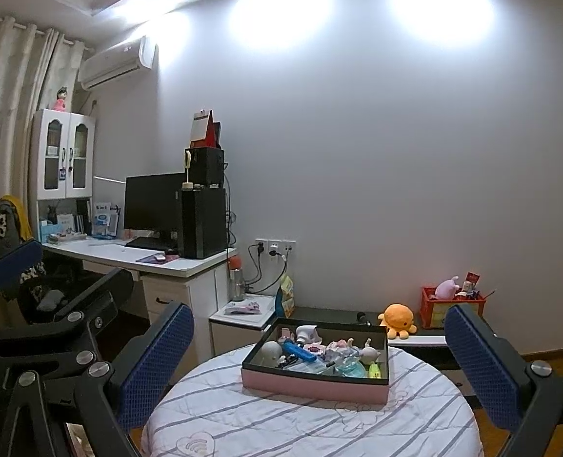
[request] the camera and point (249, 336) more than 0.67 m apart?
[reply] yes
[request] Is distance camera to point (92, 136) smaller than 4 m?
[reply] yes
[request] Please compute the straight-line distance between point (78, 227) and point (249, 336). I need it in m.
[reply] approximately 1.9 m
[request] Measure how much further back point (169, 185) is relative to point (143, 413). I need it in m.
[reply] approximately 1.7 m
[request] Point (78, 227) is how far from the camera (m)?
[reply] approximately 2.2 m
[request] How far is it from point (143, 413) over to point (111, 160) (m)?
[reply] approximately 2.5 m
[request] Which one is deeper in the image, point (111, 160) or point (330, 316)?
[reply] point (111, 160)
